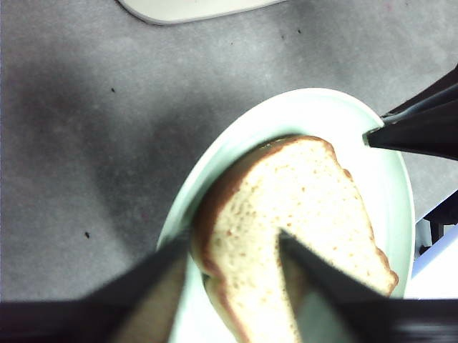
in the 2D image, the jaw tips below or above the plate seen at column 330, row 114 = below
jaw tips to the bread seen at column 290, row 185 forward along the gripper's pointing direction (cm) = 1.2
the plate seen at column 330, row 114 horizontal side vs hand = right
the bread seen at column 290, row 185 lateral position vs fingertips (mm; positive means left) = -24
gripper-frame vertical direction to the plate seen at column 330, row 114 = up
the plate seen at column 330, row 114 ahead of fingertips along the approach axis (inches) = 1.9
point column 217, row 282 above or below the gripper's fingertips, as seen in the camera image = below
